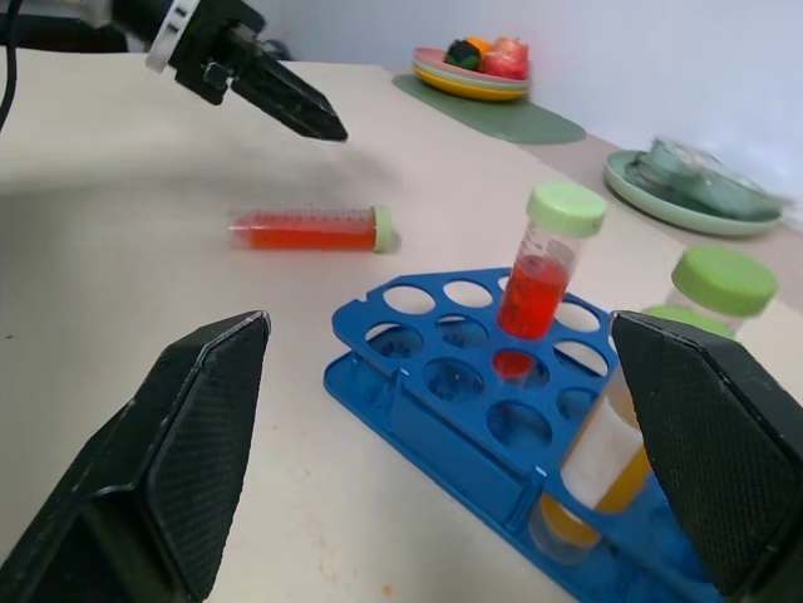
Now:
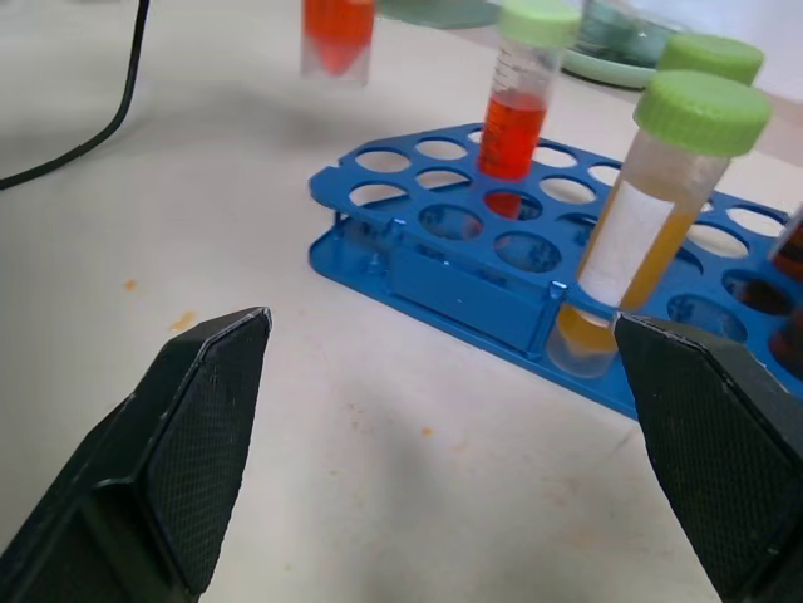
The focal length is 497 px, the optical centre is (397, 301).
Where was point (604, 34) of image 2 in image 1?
[667, 176]
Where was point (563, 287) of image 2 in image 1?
[544, 475]
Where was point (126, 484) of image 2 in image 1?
on the gripper
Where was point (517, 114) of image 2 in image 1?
[537, 284]
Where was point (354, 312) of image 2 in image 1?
[352, 441]
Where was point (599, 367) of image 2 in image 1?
[577, 555]
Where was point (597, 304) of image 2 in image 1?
[574, 503]
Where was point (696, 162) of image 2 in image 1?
hidden
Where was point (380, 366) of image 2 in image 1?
[361, 506]
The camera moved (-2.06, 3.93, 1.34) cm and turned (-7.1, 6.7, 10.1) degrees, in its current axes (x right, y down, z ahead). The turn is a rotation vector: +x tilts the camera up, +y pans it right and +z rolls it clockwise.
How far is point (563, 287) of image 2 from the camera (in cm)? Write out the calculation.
Same point in image 1: (544, 475)
Lens distortion: small
Without the rotation = (544, 475) rotated by (7.1, -6.7, -10.1) degrees = (500, 383)
Shift in y = 383 - 287 = 96 px
Pixels from centre = 383 - 301 = 82 px
Depth = (focal length * move down - pixels from centre * move ahead) / shift = (497 * 3.93 - 82 * 1.34) / 96 = (1953.21 - 109.88) / 96 = 1843.33 / 96 = 19.2 cm
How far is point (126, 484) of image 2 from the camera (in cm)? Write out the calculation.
Same point in image 1: it moves with the camera, so can't triangulate
Depth by eye ~ 5.3 cm
